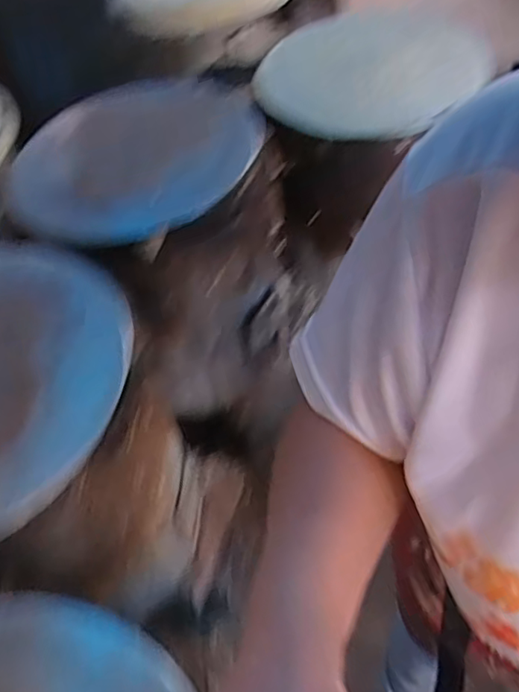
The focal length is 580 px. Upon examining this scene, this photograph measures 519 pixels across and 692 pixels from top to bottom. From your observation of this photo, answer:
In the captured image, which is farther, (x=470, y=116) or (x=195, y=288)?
(x=195, y=288)

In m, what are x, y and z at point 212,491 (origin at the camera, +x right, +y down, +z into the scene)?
(-0.085, 0.266, 1.069)

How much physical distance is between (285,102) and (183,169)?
0.795 feet

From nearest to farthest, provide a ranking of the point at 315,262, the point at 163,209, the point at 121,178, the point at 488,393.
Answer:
the point at 488,393 < the point at 163,209 < the point at 121,178 < the point at 315,262

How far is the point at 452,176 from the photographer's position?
0.210 meters

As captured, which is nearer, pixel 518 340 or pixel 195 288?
pixel 518 340

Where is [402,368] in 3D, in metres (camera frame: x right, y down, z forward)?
(0.063, 0.010, 0.257)

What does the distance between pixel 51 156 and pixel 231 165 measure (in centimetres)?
31.2

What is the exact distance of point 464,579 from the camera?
30.8 centimetres

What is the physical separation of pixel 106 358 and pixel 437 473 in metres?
0.452

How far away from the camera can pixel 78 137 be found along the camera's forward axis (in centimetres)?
93.4

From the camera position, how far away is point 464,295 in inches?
8.66

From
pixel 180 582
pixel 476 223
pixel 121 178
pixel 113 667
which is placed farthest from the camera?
pixel 180 582

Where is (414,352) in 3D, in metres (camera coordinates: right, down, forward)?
(0.066, 0.003, 0.247)

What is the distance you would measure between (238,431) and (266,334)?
0.978ft

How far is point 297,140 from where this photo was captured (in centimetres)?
93.2

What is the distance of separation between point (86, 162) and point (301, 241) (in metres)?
0.439

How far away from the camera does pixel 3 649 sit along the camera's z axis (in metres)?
0.461

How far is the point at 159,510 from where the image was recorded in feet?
2.671

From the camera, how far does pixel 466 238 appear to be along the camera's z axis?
0.692 ft

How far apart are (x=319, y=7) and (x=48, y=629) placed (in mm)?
2420

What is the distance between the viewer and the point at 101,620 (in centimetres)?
48.0

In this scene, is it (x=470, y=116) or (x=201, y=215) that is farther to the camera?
(x=201, y=215)
